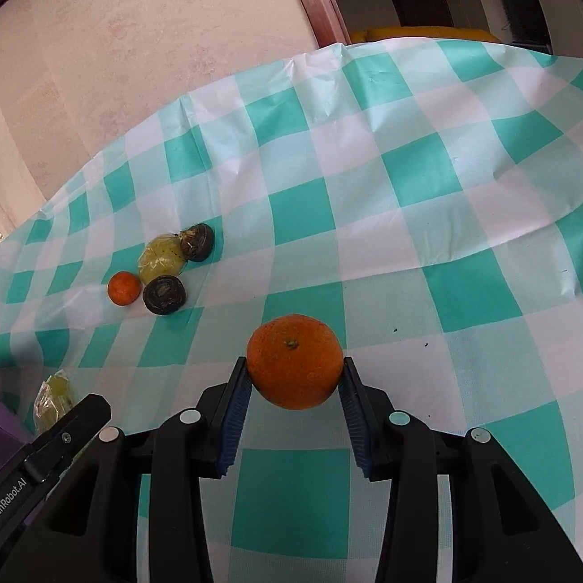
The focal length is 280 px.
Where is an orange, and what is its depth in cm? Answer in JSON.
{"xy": [293, 355], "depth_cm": 10.3}
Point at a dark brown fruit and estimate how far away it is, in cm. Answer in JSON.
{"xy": [164, 294], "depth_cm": 22.5}
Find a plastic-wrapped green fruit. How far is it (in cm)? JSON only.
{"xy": [162, 258], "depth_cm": 26.3}
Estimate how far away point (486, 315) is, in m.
0.14
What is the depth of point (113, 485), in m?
0.05
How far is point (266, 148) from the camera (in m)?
0.25
